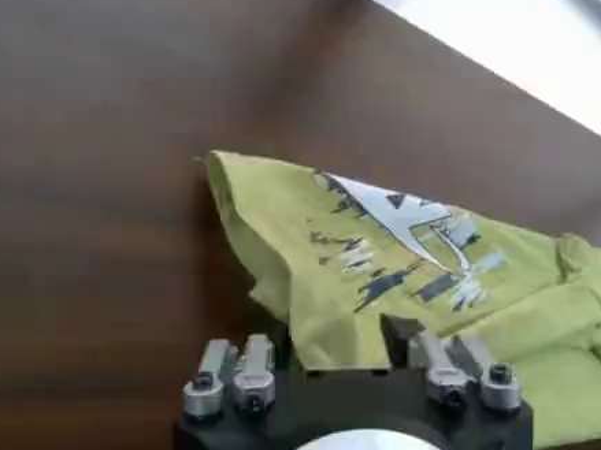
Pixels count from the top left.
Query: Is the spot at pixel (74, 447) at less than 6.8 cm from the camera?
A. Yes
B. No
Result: B. No
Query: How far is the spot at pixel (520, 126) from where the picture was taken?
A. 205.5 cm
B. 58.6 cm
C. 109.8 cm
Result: B. 58.6 cm
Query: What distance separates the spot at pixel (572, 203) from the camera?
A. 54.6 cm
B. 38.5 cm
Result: A. 54.6 cm
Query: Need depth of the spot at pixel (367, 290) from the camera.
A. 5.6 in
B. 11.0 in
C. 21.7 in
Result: B. 11.0 in
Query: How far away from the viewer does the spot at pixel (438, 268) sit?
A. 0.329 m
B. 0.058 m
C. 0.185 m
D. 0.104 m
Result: A. 0.329 m
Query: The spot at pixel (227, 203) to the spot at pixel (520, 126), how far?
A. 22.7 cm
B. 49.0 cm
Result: B. 49.0 cm
